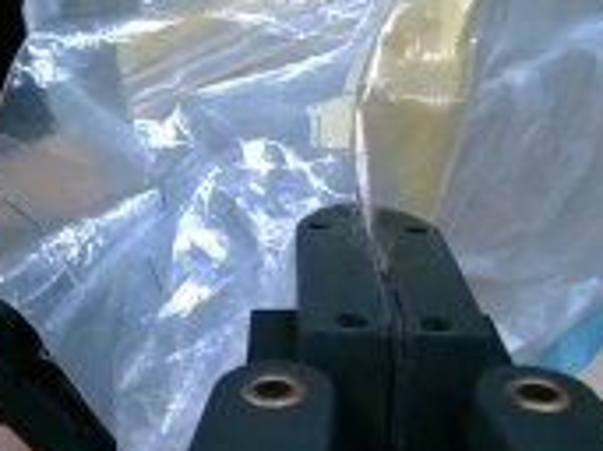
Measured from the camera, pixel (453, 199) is 21.3 centimetres away.
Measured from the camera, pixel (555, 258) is 25.7 centimetres away.
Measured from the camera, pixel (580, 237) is 25.8 centimetres away.
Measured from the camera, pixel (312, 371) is 7.5 centimetres away.
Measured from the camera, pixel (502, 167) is 21.3 centimetres away.
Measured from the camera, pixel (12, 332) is 34.5 centimetres away.
